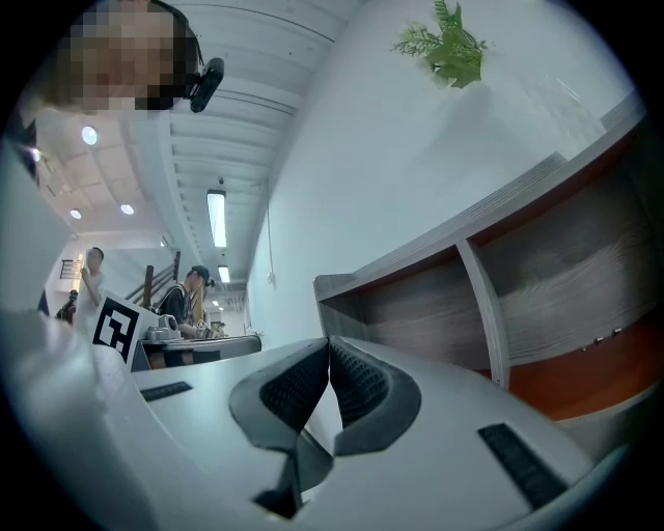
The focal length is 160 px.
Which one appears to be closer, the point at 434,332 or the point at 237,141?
the point at 434,332

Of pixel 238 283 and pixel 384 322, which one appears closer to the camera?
pixel 384 322

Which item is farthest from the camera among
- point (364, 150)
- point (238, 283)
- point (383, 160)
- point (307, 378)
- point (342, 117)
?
point (238, 283)

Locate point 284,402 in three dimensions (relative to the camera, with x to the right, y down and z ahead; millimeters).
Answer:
(-24, 70, 61)

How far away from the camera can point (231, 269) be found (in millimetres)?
3689

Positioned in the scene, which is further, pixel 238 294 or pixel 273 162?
pixel 238 294

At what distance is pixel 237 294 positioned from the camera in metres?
4.01

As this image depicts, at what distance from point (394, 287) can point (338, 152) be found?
0.51m

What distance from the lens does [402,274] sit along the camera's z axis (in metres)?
0.24

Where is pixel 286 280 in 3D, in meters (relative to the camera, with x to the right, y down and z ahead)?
(-0.295, 0.115, 1.000)

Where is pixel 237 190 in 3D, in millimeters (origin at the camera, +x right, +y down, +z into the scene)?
(-1238, -951, 1757)

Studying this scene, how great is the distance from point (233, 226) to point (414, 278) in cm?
282.6

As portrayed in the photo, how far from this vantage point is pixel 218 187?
1608mm

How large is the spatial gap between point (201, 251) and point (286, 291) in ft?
9.64

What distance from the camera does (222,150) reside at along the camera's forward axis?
122.4cm

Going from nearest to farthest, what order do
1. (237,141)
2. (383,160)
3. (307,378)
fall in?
(307,378) → (383,160) → (237,141)

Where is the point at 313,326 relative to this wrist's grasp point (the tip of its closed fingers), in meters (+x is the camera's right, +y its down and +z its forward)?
(-0.075, 0.236, 0.578)

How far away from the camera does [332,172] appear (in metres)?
0.55

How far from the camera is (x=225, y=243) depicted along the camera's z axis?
2.14m

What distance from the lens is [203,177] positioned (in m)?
1.41

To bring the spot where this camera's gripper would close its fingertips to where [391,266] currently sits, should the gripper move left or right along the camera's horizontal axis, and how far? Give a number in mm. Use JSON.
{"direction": "right", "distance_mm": 85}

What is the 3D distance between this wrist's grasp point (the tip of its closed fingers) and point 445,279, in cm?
25.6

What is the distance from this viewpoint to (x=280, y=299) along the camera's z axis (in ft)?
3.74

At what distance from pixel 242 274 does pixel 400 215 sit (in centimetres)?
428.0

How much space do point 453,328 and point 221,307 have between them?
208.58 inches

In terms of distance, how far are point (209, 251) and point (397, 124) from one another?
3.66 meters

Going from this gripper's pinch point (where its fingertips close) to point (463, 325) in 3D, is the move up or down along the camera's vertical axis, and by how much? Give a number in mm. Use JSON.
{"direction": "down", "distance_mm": 55}
